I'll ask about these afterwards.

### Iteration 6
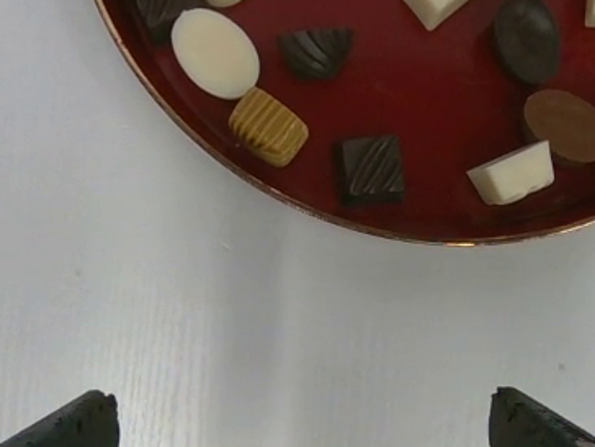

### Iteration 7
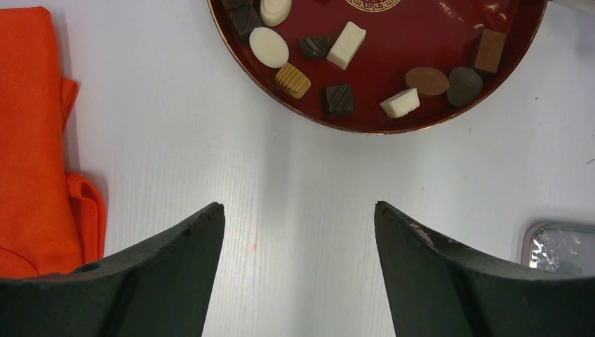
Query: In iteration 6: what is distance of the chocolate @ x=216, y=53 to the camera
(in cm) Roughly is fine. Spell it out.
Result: Twenty-seven centimetres.
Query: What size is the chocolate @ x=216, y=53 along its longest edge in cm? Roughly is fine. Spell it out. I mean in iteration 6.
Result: Four centimetres.
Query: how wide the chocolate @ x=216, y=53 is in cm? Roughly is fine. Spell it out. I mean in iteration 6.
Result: Three centimetres.
